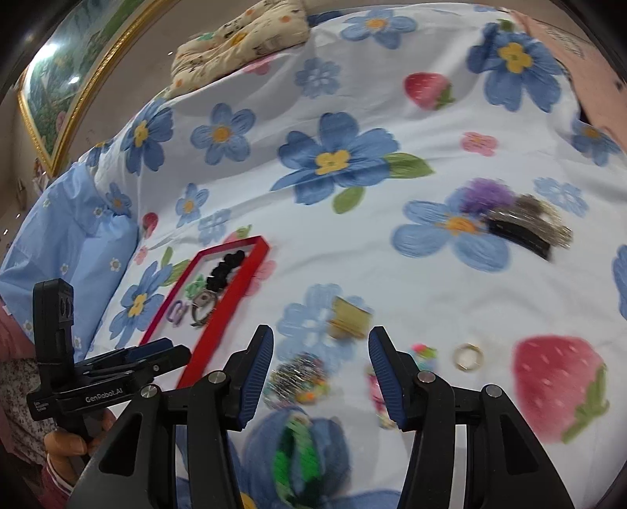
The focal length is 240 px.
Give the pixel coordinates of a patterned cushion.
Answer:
(239, 37)

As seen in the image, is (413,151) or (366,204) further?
(413,151)

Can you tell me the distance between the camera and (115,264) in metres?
0.623

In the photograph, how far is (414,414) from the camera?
62mm

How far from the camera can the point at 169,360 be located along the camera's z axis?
16.6cm

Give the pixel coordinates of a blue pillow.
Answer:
[66,239]

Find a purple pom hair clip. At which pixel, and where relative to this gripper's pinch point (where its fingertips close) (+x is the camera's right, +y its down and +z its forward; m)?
[486, 195], offset (0.209, -0.128, 0.109)

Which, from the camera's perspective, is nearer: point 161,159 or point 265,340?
point 265,340

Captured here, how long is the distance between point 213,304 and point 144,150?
0.570 meters

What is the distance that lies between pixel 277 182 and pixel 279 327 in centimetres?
36.7

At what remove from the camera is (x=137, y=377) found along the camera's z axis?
0.125 m

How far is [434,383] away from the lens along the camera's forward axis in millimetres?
71

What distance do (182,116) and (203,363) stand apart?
23.76 inches

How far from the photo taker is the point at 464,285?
205mm

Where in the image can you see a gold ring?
[467,355]

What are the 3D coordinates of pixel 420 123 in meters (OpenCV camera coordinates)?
(0.220, -0.313, 0.417)

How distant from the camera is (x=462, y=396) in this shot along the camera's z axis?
67mm

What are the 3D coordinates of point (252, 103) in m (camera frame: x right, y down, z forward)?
(-0.159, -0.400, 0.469)

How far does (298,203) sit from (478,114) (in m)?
0.438

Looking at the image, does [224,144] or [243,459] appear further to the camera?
[224,144]

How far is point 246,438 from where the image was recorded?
17.3 cm
